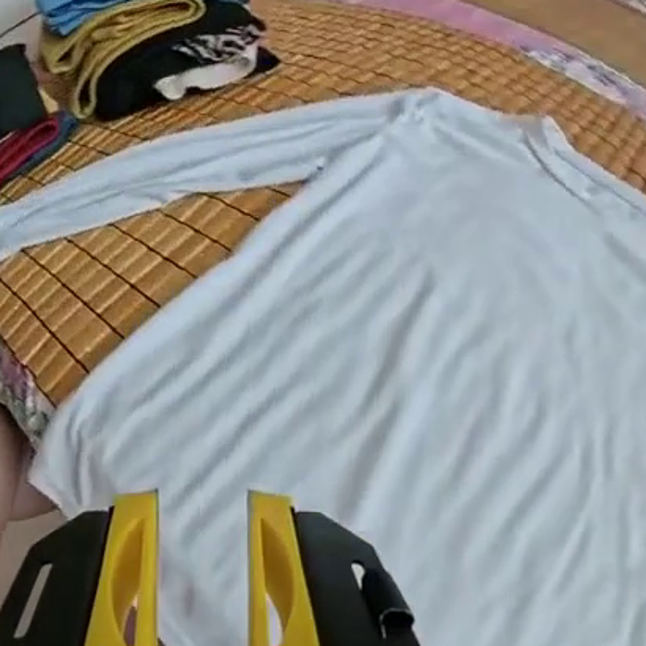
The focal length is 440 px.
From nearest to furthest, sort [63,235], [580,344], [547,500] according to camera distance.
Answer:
1. [547,500]
2. [580,344]
3. [63,235]

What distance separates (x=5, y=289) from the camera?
1.117ft

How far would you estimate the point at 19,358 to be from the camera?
0.962 feet

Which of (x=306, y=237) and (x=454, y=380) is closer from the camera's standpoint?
(x=454, y=380)

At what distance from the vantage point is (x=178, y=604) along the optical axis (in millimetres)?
197

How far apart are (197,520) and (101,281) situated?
213 millimetres

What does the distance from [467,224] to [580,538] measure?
0.769 ft

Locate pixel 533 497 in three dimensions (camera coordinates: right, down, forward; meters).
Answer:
(0.122, 0.085, 0.227)

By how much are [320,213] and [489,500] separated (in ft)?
0.761

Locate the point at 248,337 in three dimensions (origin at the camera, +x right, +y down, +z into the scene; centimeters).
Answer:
(-4.8, 0.9, 28.9)

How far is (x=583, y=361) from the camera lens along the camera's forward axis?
0.949ft

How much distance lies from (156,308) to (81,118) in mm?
329

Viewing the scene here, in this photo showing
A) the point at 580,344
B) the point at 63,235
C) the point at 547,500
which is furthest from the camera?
the point at 63,235

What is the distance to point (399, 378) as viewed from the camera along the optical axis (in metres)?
0.268

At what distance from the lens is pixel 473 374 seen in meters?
0.271

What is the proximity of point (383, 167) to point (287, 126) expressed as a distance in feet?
0.333

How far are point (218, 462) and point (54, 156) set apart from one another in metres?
0.434

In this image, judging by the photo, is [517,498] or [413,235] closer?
[517,498]

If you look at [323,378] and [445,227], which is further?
[445,227]

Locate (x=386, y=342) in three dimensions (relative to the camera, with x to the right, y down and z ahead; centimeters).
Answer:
(3.9, 1.1, 28.3)

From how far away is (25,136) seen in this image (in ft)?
1.358

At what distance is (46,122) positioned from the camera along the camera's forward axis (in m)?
0.424

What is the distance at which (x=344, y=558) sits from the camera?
0.278 ft
